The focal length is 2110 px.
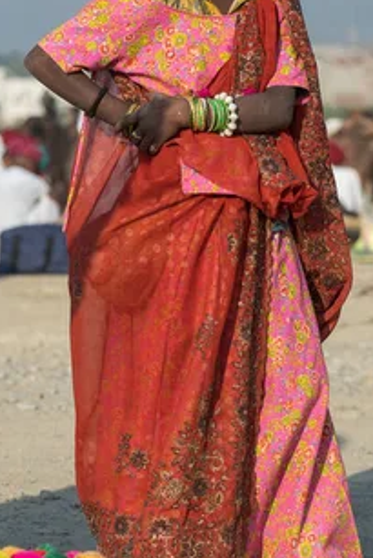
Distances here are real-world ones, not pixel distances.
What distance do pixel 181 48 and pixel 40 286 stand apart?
34.0ft

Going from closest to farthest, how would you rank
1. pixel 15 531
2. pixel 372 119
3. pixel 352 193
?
pixel 15 531 < pixel 352 193 < pixel 372 119

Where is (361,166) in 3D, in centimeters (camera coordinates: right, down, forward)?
(184, -119, 2221)

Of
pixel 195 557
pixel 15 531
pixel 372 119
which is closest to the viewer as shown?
pixel 195 557

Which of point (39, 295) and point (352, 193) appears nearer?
point (39, 295)

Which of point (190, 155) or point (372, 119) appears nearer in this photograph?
point (190, 155)

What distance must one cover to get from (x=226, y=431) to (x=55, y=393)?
4852mm

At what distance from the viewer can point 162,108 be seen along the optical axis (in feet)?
18.6

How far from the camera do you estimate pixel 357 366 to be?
1173 centimetres

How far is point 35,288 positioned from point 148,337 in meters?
10.3

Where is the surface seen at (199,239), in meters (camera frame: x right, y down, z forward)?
(0.03, -0.11, 5.70)

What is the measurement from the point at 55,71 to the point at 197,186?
495 mm

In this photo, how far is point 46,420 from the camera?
9510 millimetres

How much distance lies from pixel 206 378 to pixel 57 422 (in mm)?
3910

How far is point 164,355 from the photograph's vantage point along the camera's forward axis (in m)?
5.67

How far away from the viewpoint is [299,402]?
5.80m

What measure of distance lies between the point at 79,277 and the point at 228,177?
512 mm

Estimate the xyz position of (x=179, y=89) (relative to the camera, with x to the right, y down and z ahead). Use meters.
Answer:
(-0.02, -0.52, 5.82)

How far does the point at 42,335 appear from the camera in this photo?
1337 cm

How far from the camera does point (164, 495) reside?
559 centimetres

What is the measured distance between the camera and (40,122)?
23.6 m

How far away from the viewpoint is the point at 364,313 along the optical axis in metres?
14.9

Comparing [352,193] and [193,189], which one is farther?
[352,193]
